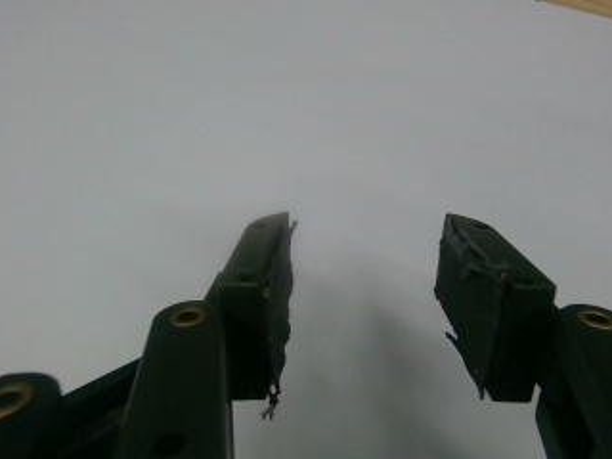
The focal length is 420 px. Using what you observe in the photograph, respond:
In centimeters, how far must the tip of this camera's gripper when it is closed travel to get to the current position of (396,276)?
6.2

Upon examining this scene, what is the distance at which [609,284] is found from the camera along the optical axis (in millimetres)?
165

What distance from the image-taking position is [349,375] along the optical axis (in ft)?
0.474

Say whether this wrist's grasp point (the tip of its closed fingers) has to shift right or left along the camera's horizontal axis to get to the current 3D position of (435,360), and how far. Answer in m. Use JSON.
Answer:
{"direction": "right", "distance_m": 0.033}

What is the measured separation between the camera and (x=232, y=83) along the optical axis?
0.242m

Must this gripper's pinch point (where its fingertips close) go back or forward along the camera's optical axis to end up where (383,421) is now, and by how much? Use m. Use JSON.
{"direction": "forward", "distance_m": 0.024}

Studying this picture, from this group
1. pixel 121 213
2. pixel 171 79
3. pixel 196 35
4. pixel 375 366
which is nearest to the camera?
pixel 375 366

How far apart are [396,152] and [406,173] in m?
0.015

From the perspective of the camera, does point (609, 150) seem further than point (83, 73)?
No

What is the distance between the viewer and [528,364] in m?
0.074

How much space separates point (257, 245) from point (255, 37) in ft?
0.742

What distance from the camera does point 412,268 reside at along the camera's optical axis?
0.170 m

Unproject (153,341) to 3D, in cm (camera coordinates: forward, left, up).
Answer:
(6.6, 2.4, -1.7)

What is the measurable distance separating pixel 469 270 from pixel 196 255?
4.71 inches

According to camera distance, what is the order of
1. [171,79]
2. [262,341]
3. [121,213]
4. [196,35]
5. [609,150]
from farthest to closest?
[196,35] → [171,79] → [609,150] → [121,213] → [262,341]

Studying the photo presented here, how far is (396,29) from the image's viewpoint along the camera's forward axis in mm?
280

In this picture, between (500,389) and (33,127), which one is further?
(33,127)

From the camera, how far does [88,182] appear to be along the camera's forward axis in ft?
0.648

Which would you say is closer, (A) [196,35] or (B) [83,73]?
(B) [83,73]

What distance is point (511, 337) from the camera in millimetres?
73

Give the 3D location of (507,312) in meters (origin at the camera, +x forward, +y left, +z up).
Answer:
(0.072, -0.036, -0.015)

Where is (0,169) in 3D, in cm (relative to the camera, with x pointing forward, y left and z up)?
(20.2, 14.4, 2.9)

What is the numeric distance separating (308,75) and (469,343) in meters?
0.202

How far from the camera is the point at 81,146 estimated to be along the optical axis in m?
0.211

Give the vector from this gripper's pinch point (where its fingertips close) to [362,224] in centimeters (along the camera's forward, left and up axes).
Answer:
(7.1, -1.1, 0.9)

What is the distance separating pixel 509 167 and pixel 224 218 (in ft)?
0.464

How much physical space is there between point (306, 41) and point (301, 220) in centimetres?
14.6
